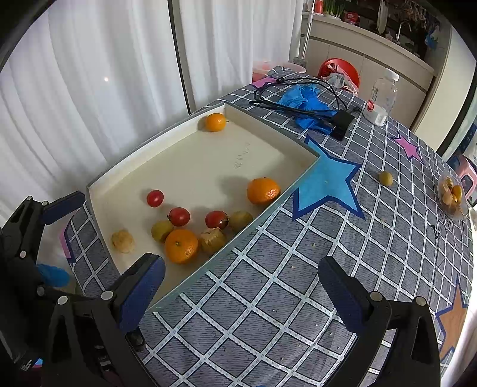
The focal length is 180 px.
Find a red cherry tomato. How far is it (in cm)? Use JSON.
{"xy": [179, 216], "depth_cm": 19.7}
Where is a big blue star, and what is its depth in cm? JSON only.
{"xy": [328, 179], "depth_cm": 25.1}
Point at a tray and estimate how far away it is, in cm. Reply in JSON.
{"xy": [202, 171], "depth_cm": 25.6}
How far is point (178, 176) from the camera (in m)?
0.251
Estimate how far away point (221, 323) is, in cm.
15.8
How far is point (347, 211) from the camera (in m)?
0.222
